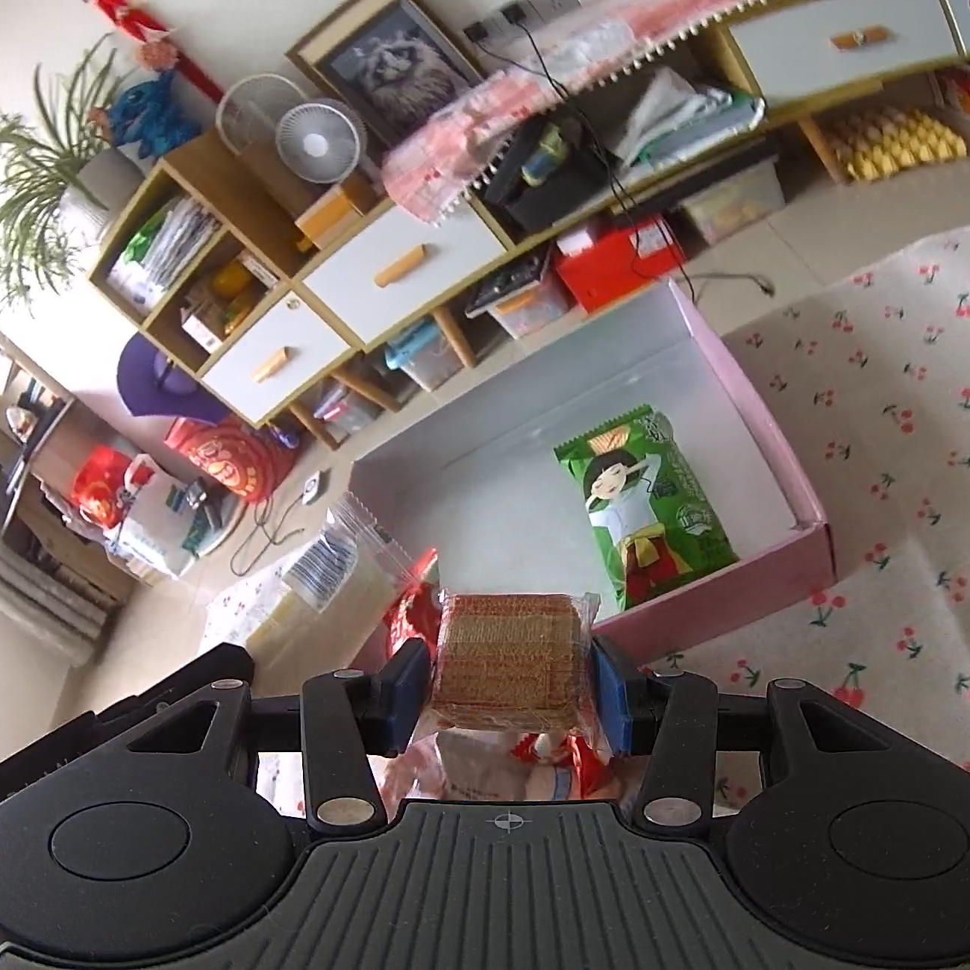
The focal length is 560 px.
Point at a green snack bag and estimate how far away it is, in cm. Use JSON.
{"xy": [659, 536], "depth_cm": 20.5}
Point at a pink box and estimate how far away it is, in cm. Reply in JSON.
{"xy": [473, 483], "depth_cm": 36.6}
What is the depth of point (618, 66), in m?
0.658
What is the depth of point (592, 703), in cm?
11.4
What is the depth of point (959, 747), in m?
0.132
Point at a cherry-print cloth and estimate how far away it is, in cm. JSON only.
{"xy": [938, 389], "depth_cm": 20.4}
